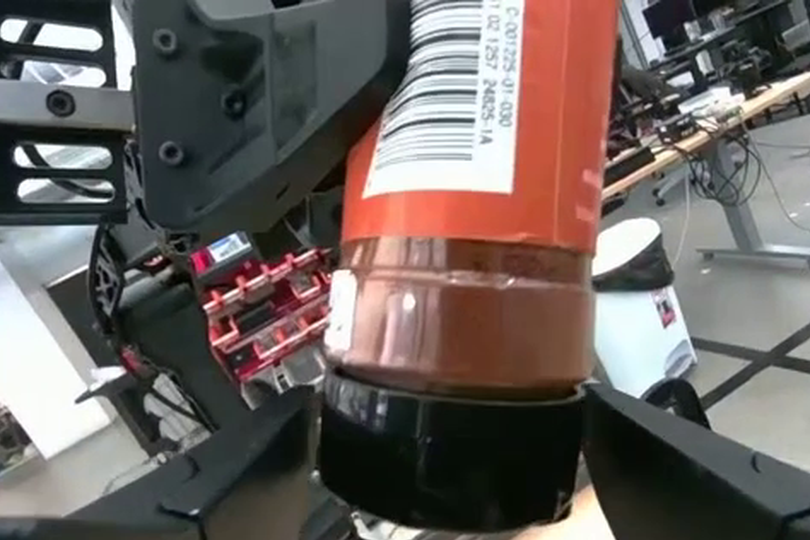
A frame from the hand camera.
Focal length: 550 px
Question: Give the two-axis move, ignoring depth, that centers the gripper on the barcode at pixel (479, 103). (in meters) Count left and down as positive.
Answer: -0.003, -0.056

